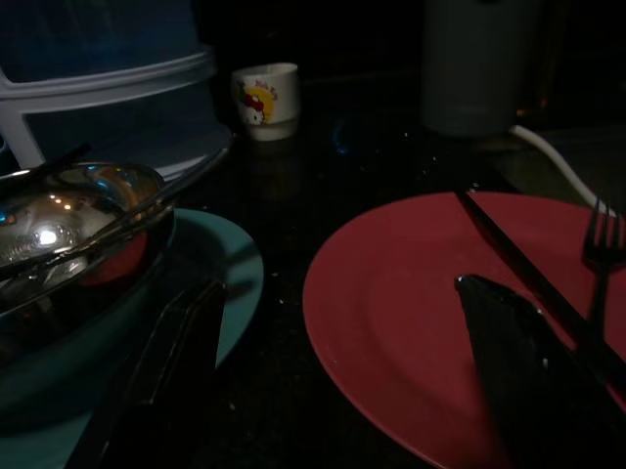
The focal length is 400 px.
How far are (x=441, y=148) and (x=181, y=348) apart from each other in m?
0.417

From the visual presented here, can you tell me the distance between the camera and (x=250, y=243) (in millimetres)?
265

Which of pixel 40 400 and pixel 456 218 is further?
pixel 456 218

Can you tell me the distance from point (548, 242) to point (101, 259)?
25.7 cm

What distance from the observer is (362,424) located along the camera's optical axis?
170mm

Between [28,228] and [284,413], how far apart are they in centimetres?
17.8

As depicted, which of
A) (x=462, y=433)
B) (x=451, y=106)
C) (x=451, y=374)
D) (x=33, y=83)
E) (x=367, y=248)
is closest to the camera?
(x=462, y=433)

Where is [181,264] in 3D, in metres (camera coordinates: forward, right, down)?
(0.264, -0.090, 0.021)

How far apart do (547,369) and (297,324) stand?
165mm

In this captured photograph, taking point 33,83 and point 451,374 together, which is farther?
point 33,83

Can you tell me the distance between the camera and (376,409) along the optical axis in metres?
0.156

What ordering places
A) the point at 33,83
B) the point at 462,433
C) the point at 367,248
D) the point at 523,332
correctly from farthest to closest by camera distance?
the point at 33,83
the point at 367,248
the point at 462,433
the point at 523,332

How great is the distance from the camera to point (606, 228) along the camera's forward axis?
0.247 metres

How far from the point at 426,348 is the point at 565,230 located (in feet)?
0.450

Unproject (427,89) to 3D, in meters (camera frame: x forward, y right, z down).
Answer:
(0.462, 0.130, -0.167)

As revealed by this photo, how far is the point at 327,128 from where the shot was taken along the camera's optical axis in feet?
1.734

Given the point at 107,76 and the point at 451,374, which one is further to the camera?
the point at 107,76

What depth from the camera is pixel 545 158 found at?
48.2cm

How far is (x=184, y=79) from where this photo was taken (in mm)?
385

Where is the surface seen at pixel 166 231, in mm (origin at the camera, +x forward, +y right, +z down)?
(198, -75, -1)

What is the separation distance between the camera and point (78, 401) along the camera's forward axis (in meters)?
0.177

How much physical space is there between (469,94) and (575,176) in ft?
0.567

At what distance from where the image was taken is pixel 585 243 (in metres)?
0.244
